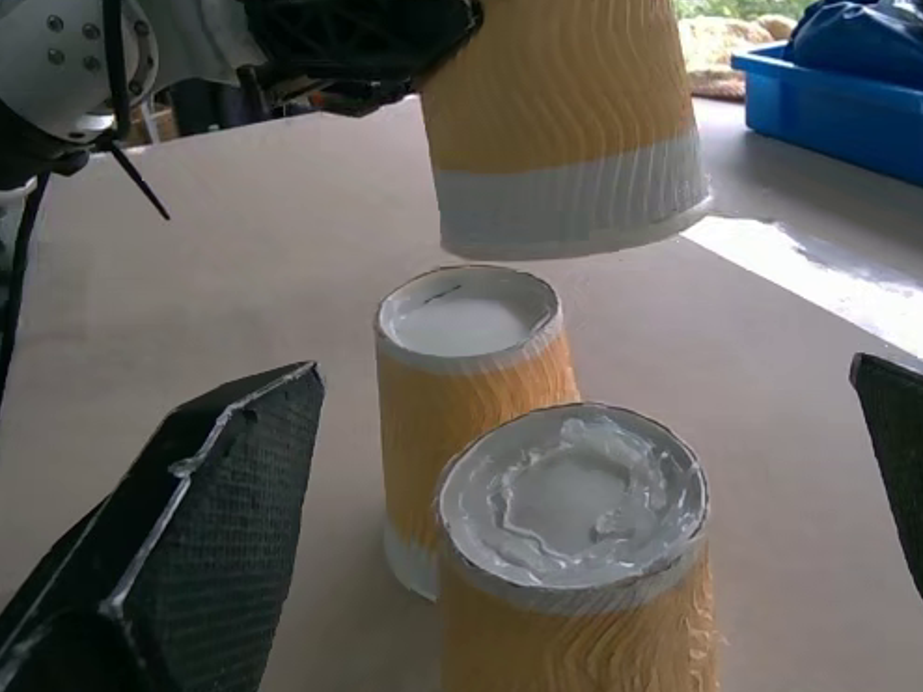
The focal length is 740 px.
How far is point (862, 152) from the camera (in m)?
0.510
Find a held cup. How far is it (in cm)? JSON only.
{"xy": [558, 60], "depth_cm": 18.6}
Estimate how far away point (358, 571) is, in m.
0.227
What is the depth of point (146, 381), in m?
0.335
